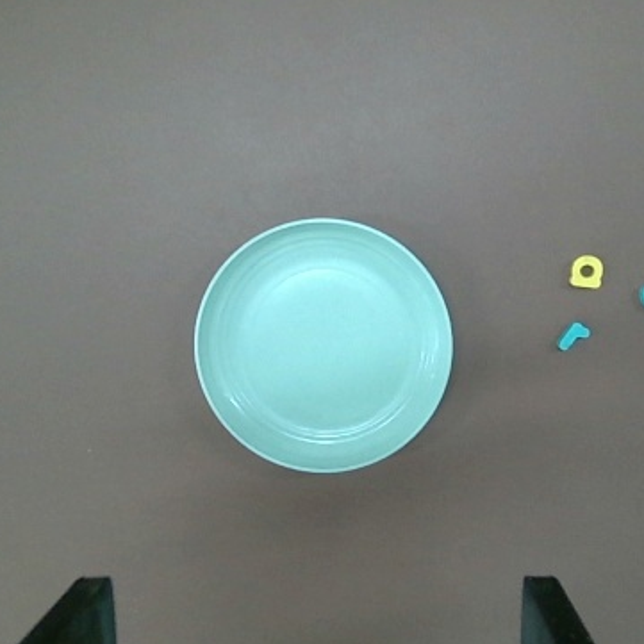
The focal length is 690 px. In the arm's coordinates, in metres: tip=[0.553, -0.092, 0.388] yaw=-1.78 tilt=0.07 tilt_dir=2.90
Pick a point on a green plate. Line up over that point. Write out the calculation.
Green plate: at (323, 345)
Going straight down, the gripper lands at: (352, 331)
Error right in the image ≈ -0.023 m
Error up in the image ≈ -0.010 m
Image right, in the arm's axes = (cos(yaw), sin(yaw)) = (cos(-1.78), sin(-1.78)) = (-0.208, -0.978)
Image up, in the arm's axes = (-sin(yaw), cos(yaw)) = (0.978, -0.208)
Move = error right * image right + error up * image up = -0.023 * (-0.208, -0.978) + (-0.010) * (0.978, -0.208) = (-0.005, 0.025) m
Goal = tip + move = (0.553, -0.092) + (-0.005, 0.025) = (0.548, -0.067) m
Length of the move = sqrt((-0.005)^2 + 0.025^2) = 0.025 m
Lined up to begin with (within 0.02 m)? 0.025 >= 0.02, so no
